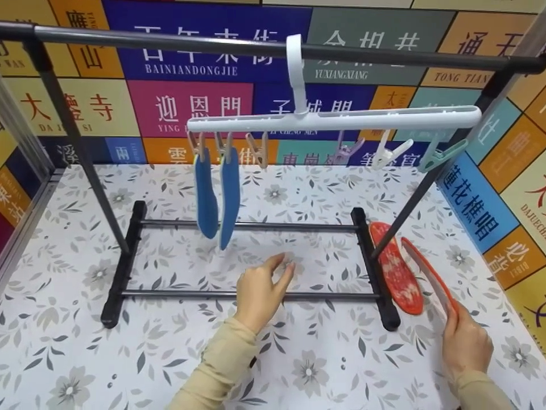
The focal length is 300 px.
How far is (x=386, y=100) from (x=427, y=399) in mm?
681

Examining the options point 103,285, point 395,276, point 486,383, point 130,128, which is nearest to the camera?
point 486,383

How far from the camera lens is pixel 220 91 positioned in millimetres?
761

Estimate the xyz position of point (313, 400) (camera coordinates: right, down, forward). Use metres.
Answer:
(0.071, 0.347, 0.536)

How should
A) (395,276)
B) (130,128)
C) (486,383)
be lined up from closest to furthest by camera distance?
1. (486,383)
2. (395,276)
3. (130,128)

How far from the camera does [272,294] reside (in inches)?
18.51

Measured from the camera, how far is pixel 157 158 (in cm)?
89.1

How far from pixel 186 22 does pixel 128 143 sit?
1.260ft

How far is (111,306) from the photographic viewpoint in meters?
0.573

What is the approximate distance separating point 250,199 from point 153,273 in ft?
1.064

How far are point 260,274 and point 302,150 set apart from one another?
55.0 cm

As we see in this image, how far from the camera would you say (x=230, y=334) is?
1.409 ft

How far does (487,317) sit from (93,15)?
1.052 m

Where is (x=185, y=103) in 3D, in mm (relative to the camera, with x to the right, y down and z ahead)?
(-229, -264, 772)

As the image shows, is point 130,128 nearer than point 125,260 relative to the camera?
No

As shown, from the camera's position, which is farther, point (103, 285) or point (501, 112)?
point (501, 112)

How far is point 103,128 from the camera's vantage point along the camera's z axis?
2.624 feet

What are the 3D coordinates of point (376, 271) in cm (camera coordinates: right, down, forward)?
(23.6, 15.3, 71.0)

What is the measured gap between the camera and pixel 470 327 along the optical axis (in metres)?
0.531

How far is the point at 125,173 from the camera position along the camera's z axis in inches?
33.92

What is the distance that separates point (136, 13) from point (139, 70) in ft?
0.415

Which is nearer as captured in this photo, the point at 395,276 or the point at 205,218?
the point at 205,218

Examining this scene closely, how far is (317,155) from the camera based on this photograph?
3.129 ft
